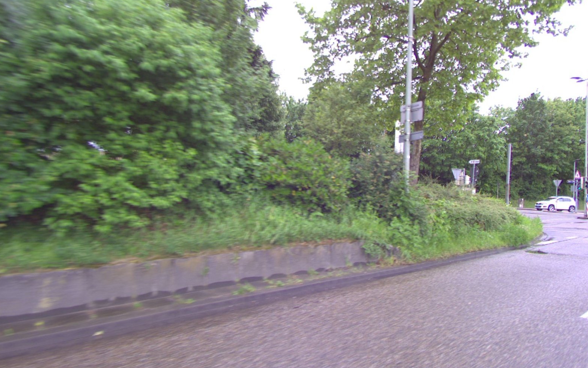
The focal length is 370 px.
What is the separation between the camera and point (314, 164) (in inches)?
327

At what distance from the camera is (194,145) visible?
6.45 m

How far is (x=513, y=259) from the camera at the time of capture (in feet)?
29.0

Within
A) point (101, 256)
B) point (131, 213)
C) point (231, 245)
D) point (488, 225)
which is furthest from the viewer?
point (488, 225)

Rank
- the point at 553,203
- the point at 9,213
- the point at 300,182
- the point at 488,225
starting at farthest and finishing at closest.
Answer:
the point at 553,203
the point at 488,225
the point at 300,182
the point at 9,213

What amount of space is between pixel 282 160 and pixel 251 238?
8.88ft

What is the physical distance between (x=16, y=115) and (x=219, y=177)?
2780 millimetres

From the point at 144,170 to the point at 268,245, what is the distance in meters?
2.27

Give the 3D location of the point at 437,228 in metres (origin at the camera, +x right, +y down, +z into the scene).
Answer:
(3.75, 1.12, 9.54)

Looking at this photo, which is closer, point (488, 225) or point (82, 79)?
point (82, 79)

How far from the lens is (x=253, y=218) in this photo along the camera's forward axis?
21.5 feet

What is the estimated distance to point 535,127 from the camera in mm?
49528

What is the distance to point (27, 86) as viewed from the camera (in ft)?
14.3

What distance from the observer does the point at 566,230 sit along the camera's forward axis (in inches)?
667

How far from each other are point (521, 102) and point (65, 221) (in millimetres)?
61662

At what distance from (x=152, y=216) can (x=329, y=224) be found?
3293mm

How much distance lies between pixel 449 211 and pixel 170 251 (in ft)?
26.4

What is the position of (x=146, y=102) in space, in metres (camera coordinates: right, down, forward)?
(-2.02, -1.07, 5.18)

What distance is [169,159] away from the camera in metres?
5.37

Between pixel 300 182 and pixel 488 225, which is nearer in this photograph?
pixel 300 182

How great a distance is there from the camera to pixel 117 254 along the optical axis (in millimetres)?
4870

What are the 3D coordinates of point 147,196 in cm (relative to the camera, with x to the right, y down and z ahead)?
(-217, 18, 556)

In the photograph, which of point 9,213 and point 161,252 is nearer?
point 9,213
